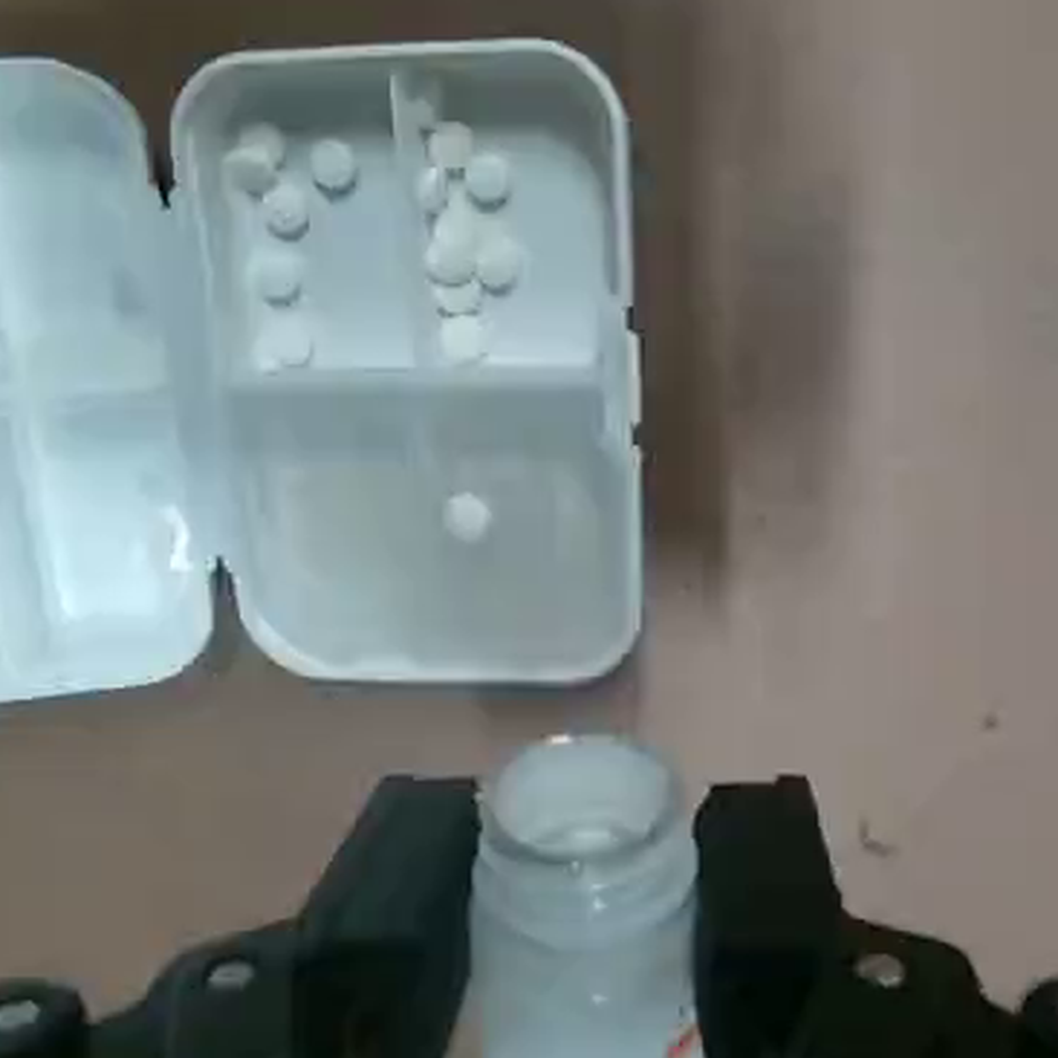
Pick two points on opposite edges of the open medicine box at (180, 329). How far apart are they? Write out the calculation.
Actual size ≈ 9.8 cm
Endpoints: (175, 104), (189, 659)
Size in pixels = √((189 − 175)² + (659 − 104)²) = 555 px
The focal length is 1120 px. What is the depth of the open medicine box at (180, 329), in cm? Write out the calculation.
Distance from the camera = focal length × actual size ÷ size in pixels = 1120 × 9.8 ÷ 555 = 19.8 cm
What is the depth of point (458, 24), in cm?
19.1
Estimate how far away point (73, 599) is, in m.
0.205
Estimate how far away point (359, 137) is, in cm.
18.2
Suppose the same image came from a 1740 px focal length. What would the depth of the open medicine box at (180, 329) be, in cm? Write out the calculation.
Distance from the camera = focal length × actual size ÷ size in pixels = 1740 × 9.8 ÷ 555 = 30.7 cm
